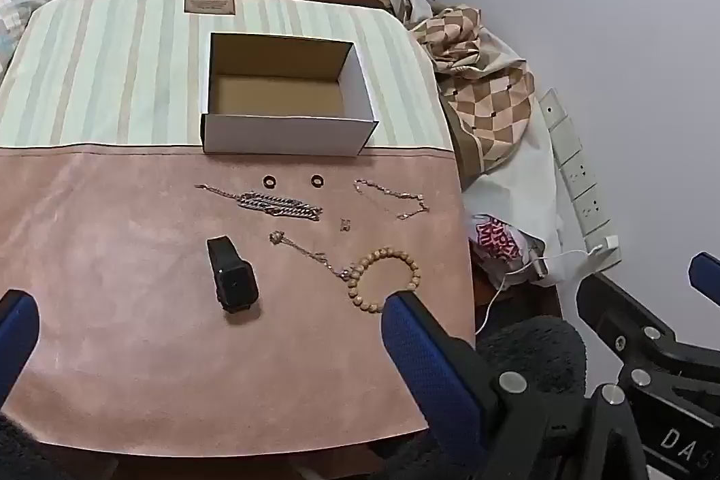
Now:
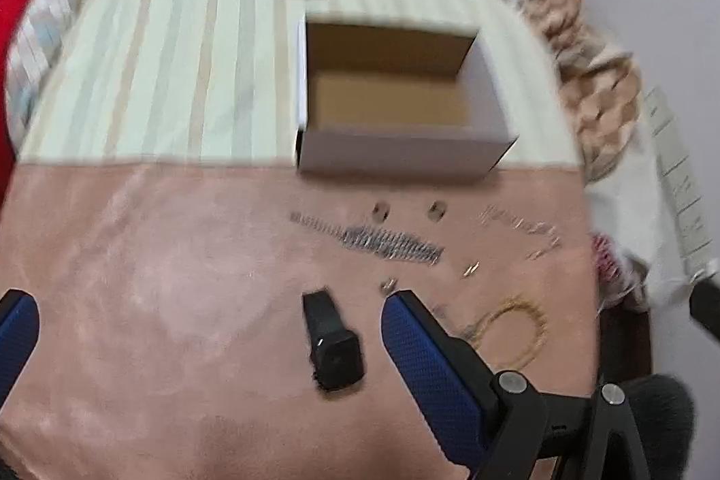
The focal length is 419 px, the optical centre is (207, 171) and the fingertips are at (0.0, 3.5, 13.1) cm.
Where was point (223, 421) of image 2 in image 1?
[150, 345]
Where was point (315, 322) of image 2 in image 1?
[216, 258]
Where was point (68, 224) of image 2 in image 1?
[21, 196]
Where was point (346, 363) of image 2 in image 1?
[240, 287]
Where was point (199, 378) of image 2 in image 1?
[129, 313]
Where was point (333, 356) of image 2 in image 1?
[231, 281]
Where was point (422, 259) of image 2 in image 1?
[304, 217]
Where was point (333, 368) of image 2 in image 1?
[231, 291]
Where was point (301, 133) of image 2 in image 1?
[203, 118]
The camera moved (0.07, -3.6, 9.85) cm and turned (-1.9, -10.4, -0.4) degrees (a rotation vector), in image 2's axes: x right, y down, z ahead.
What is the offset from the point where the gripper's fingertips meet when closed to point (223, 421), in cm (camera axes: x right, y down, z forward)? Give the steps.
Same point in image 1: (150, 345)
Lens distortion: too large to triangulate
Depth ≈ 26.8 cm
Right of the camera ≈ 1.2 cm
Down from the camera ≈ 18.3 cm
From the fingertips = (right, down, depth) − fingertips = (1.2, 18.3, 26.8) − (0.0, 3.5, 13.1) = (1.2, 14.8, 13.7) cm
Between the fingers? no
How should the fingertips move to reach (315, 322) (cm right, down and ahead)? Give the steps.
Same point in image 1: (216, 258)
Lens distortion: too large to triangulate
Depth ≈ 26.2 cm
Right of the camera ≈ 7.3 cm
Down from the camera ≈ 10.1 cm
From the fingertips = (right, down, depth) − fingertips = (7.3, 10.1, 26.2) − (0.0, 3.5, 13.1) = (7.3, 6.6, 13.1) cm
Between the fingers? no
